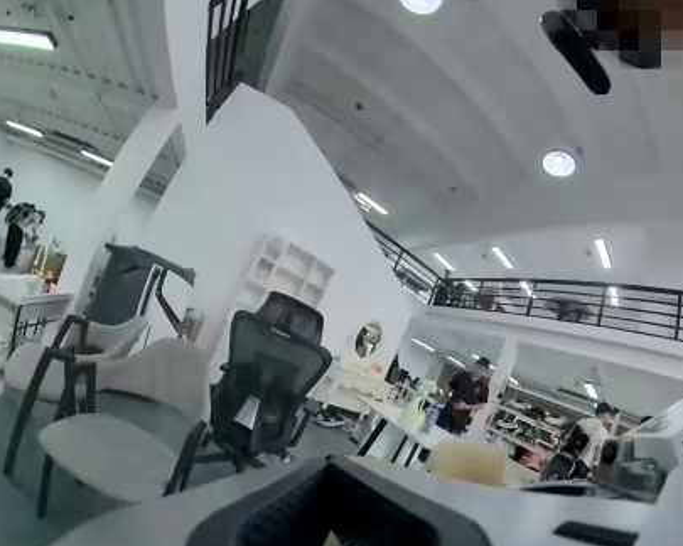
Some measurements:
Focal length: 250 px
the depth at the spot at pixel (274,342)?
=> About 110.3 centimeters.
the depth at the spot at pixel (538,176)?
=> About 431.1 centimeters.
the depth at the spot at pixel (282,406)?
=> About 112.1 centimeters.
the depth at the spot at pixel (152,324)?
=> About 151.9 centimeters.
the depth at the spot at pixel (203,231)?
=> About 274.2 centimeters.
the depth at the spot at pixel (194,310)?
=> About 253.4 centimeters.
